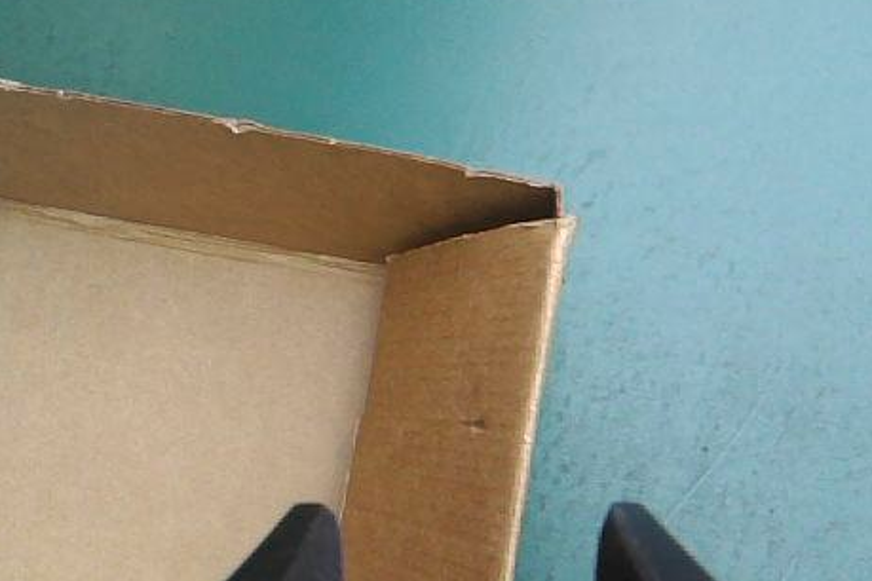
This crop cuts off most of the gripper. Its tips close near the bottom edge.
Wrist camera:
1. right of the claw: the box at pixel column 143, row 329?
no
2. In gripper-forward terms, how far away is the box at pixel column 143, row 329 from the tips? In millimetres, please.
212 millimetres
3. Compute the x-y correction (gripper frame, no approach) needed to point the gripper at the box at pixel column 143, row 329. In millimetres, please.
left: 113 millimetres and down: 48 millimetres
